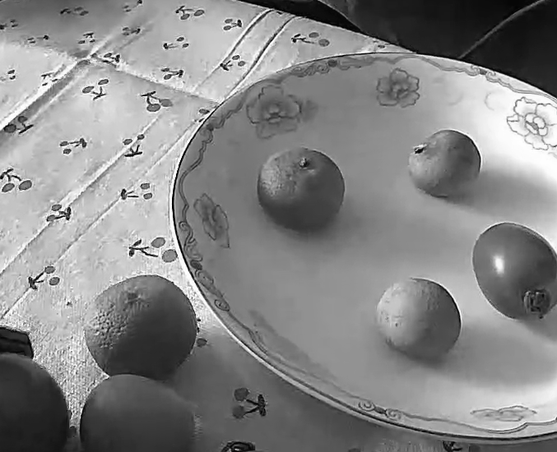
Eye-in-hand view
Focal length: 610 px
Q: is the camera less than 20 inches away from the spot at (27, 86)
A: Yep
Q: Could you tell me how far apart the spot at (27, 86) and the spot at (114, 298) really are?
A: 7.1 inches
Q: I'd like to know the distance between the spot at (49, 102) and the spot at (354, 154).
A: 6.1 inches
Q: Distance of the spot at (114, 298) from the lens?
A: 7.0 inches
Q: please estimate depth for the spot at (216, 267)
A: 7.6 inches
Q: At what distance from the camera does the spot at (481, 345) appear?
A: 7.4 inches
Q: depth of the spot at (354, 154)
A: 9.9 inches
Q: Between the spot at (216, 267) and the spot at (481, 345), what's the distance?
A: 3.5 inches
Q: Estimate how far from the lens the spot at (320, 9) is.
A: 13.5 inches
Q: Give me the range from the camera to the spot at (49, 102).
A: 11.5 inches
